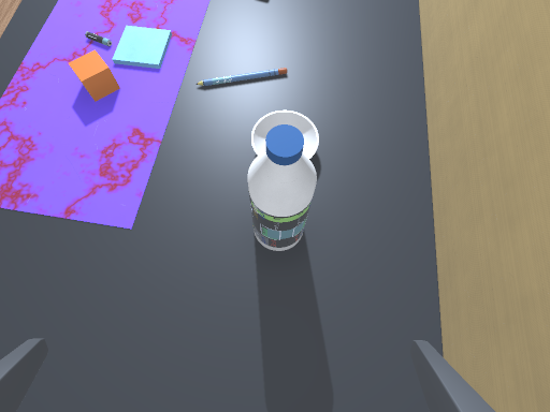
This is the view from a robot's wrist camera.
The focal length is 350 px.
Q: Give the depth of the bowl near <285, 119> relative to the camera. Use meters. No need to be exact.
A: 0.50 m.
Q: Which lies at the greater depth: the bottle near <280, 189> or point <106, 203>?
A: Point <106, 203>.
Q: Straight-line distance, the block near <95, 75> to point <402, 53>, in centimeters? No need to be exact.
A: 48 cm.
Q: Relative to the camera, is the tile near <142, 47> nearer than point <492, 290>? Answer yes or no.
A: No.
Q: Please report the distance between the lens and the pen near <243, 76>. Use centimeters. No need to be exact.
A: 54 cm.
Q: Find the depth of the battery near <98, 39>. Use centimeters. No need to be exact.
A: 57 cm.
